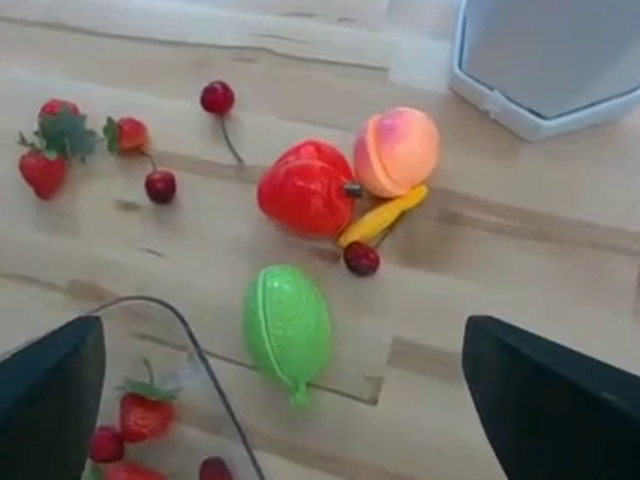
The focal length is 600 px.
Q: Looking at the picture, what's the actual width of the red fruit @ <307, 187> (mm)?
A: Roughly 56 millimetres
Q: Teleop here, how wide is the peach so I can set the jaws (mm)?
A: Roughly 54 millimetres
Q: Straight-line distance, the peach @ <395, 146> to the white pot @ <598, 21> (mm)?
A: Roughly 122 millimetres
Q: How far does the camera sit from the white pot (mm)?
A: Roughly 293 millimetres
Q: what is distance of the peach to the camera
(in mm)
A: Roughly 368 millimetres
Q: Can the hand, opened 23 millimetres, get around the green fruit @ <288, 325>?
A: No
